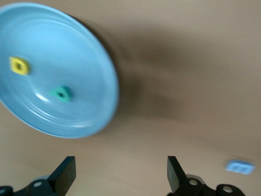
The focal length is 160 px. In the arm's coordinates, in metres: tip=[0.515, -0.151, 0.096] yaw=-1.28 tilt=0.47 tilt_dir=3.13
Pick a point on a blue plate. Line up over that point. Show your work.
Blue plate: pixel (93, 69)
Spot straight below the gripper: (134, 106)
Error right in the picture ~ -0.056 m
Error up in the picture ~ 0.062 m
Picture right, in the arm's axes = (cos(yaw), sin(yaw)) = (cos(-1.28), sin(-1.28)) = (0.287, -0.958)
Picture up, in the arm's axes = (-sin(yaw), cos(yaw)) = (0.958, 0.287)
Move = error right * picture right + error up * picture up = -0.056 * (0.287, -0.958) + 0.062 * (0.958, 0.287) = (0.043, 0.071) m
Target = tip + move = (0.515, -0.151) + (0.043, 0.071) = (0.558, -0.080) m
Length of the move = sqrt(0.043**2 + 0.071**2) = 0.083 m
Lined up before the move (within 0.02 m)? 0.083 >= 0.02, so no
